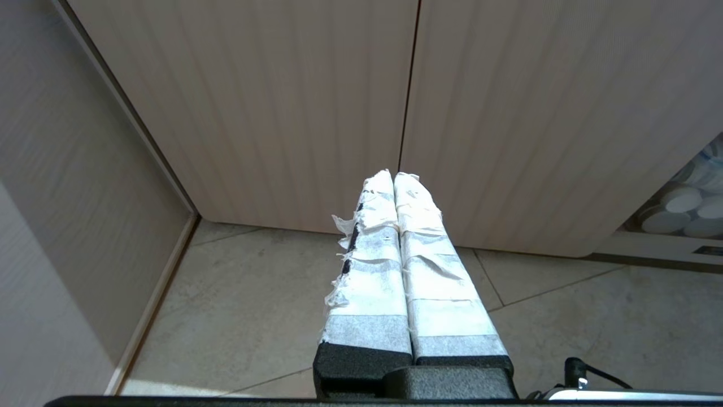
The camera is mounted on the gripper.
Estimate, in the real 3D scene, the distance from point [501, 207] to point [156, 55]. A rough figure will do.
60 cm
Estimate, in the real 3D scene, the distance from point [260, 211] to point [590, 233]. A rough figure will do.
66 cm
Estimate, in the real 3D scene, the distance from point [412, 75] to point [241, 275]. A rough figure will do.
57 cm
